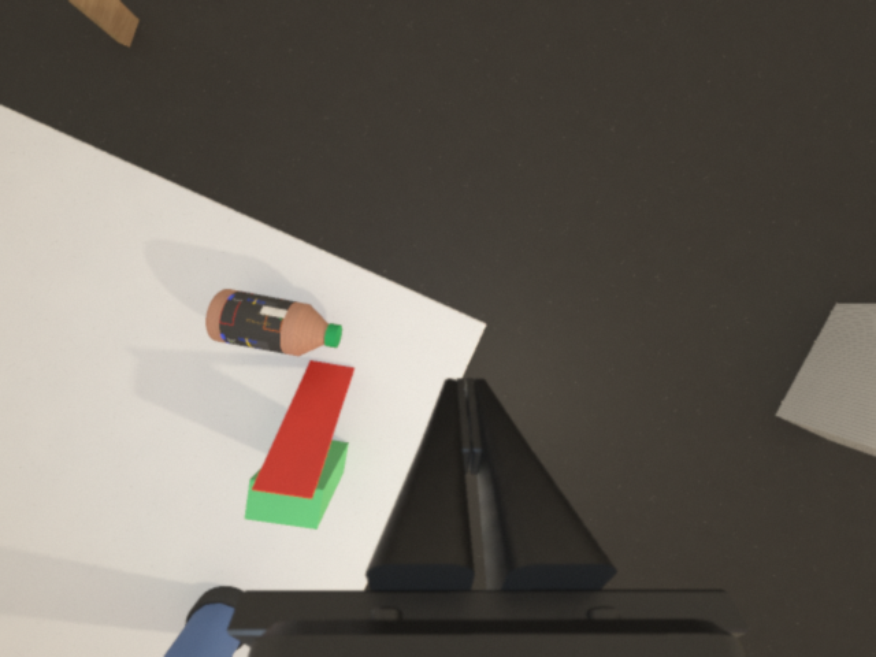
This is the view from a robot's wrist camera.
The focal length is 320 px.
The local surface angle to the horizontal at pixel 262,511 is 0 degrees.
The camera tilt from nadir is 6 degrees.
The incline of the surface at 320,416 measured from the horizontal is 47 degrees.
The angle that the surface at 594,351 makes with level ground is 0 degrees.
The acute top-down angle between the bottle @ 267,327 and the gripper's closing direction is 10 degrees.
